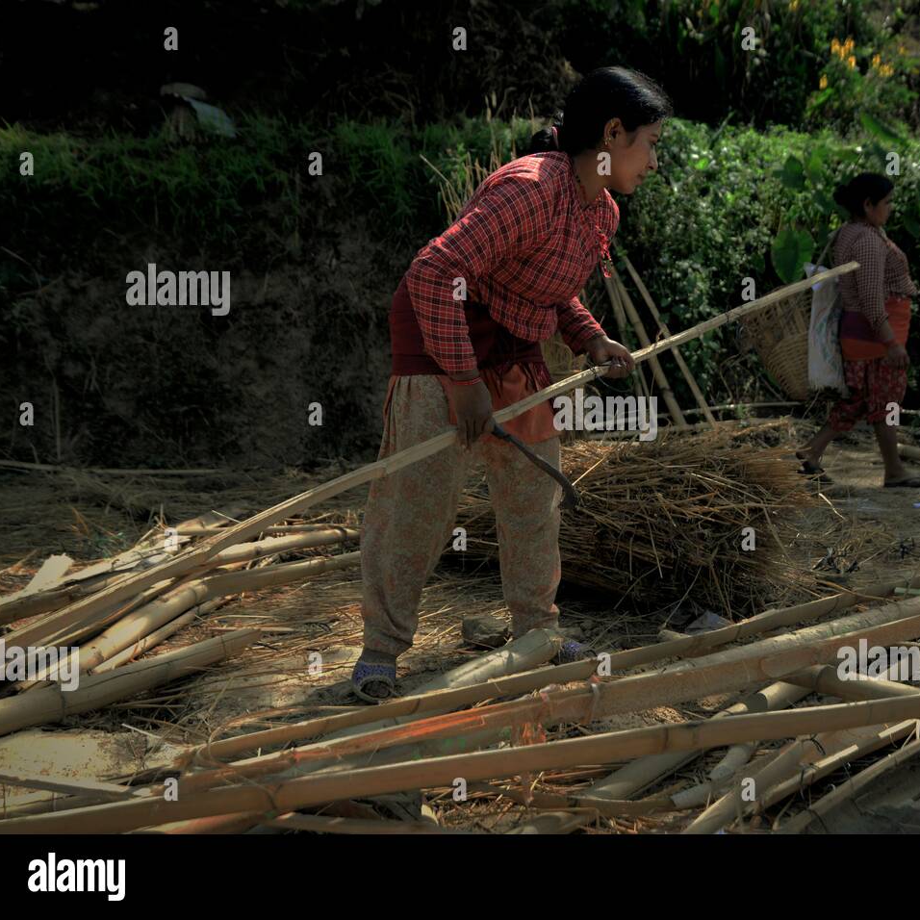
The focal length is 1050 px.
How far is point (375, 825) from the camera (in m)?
1.99
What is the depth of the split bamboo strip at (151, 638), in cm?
312.7
